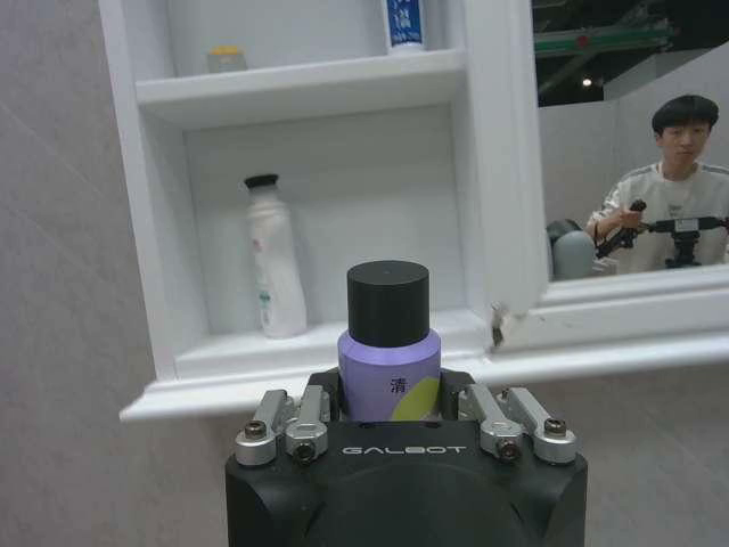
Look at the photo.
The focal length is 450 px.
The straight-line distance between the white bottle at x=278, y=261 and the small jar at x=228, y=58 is 18.9 centimeters.
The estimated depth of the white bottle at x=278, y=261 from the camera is 40.4 centimeters.
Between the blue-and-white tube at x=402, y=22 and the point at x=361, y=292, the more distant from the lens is the blue-and-white tube at x=402, y=22.
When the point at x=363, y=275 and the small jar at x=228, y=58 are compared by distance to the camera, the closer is the point at x=363, y=275.
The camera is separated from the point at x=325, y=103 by 40.0 centimeters.
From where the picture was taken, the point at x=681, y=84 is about 42.6 centimeters away.
